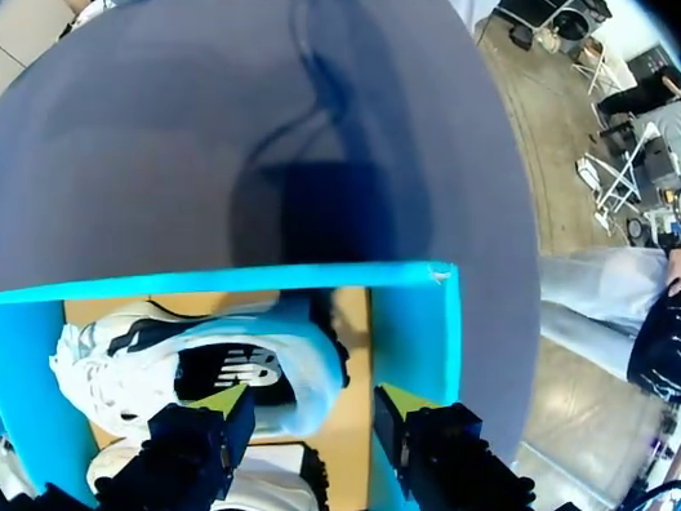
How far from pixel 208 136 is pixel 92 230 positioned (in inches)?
6.82

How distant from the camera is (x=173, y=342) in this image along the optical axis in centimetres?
12.9

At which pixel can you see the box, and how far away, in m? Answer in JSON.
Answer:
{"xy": [217, 280], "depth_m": 0.100}

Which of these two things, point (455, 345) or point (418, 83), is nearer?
point (455, 345)

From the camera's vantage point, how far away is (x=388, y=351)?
193 mm

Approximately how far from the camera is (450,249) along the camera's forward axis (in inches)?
10.49

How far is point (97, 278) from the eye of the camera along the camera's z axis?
0.691ft

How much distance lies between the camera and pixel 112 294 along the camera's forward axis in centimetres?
9.1

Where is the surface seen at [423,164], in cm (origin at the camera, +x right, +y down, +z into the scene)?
(8.9, -9.8, 27.1)

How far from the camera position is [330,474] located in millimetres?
222

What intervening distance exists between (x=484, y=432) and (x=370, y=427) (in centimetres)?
16.8

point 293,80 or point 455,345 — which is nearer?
point 455,345

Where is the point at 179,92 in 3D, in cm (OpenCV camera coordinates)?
(-18.3, -20.2, 24.1)

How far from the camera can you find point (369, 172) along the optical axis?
0.261m

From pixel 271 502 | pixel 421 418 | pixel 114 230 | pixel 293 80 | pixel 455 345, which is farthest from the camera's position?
pixel 293 80

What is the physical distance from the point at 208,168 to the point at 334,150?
0.127 meters

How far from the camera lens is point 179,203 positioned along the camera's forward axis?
0.762ft

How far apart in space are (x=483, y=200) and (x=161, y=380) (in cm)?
33.5
